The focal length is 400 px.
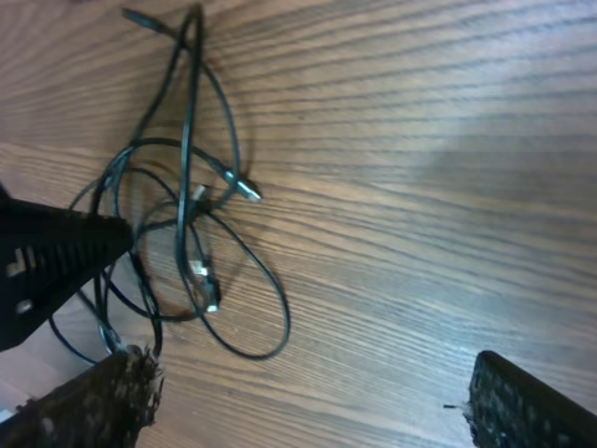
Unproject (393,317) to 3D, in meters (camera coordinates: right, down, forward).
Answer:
(0.060, 0.059, 0.253)

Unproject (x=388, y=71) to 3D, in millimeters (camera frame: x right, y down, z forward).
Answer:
(48, -81, 212)

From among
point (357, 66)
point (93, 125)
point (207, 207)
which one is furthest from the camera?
point (93, 125)

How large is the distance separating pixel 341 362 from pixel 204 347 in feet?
0.44

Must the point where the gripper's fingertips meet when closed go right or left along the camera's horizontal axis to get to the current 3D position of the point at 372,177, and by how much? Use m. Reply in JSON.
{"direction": "right", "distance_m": 0.039}

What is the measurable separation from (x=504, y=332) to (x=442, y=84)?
139mm

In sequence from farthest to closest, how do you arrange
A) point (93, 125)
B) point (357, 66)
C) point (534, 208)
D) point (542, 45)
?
point (93, 125) > point (357, 66) > point (534, 208) > point (542, 45)

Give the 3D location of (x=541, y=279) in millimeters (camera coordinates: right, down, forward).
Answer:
(126, 29, 202)

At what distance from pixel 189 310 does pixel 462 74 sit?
27.8 centimetres

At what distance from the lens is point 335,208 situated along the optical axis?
25.2 cm

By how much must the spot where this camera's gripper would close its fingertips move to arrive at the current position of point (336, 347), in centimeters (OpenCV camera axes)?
(2.3, 5.2, 18.8)

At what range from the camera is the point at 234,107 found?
0.27m

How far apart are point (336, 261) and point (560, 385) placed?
0.468ft

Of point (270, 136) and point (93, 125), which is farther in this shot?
point (93, 125)

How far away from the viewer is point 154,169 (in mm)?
325

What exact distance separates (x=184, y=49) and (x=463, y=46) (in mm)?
182

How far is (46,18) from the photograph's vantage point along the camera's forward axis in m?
0.34

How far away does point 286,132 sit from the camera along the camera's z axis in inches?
10.03

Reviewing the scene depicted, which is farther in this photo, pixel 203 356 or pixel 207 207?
pixel 203 356

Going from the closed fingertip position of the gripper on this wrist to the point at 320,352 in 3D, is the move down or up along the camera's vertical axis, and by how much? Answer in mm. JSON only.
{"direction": "down", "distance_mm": 59}

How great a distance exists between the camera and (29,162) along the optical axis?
1.367ft

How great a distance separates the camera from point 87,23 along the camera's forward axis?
0.32 m

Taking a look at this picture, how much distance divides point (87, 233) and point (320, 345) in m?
0.17

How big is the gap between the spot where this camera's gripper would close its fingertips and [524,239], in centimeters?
15.6

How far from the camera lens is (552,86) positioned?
177 mm

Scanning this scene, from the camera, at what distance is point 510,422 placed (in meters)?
0.08

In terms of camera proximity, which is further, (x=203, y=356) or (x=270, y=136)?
(x=203, y=356)
